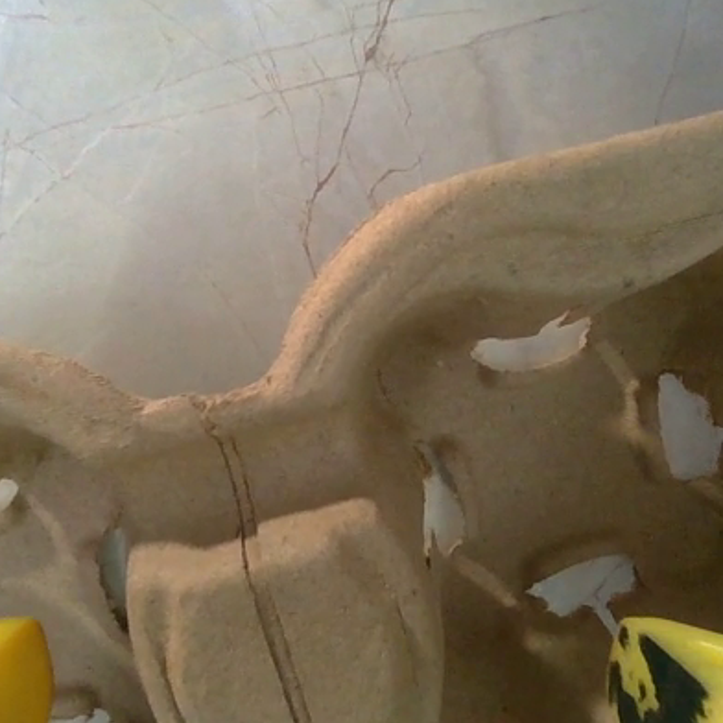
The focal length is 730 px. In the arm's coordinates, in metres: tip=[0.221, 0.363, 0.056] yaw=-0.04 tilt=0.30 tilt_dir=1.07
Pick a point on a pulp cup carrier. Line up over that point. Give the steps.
Pulp cup carrier: pixel (347, 495)
Going straight down, the gripper lands at: (331, 659)
Gap right in the picture ≈ 0.002 m
Gap up in the picture ≈ 0.021 m
Picture right, in the arm's axes = (cos(yaw), sin(yaw)) = (cos(-0.04), sin(-0.04)) = (0.999, -0.040)
Picture up, in the arm's axes = (-sin(yaw), cos(yaw)) = (0.040, 0.999)
Move = gap right × picture right + gap up × picture up = 0.002 × (0.999, -0.040) + 0.021 × (0.040, 0.999) = (0.003, 0.021) m
New position = tip + move = (0.221, 0.363) + (0.003, 0.021) = (0.224, 0.384) m
Distance to move = √(0.003² + 0.021²) = 0.021 m
Lined up before the move (within 0.02 m)? 0.021 ≥ 0.02, so no
